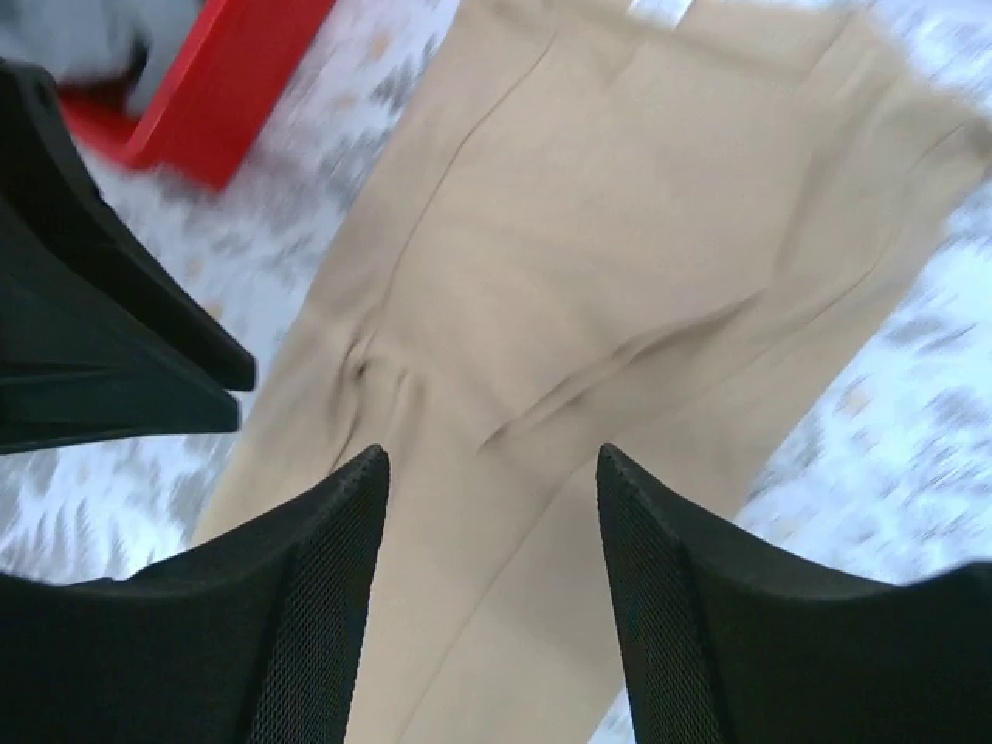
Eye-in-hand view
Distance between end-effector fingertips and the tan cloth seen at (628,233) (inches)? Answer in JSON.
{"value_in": 8.3}

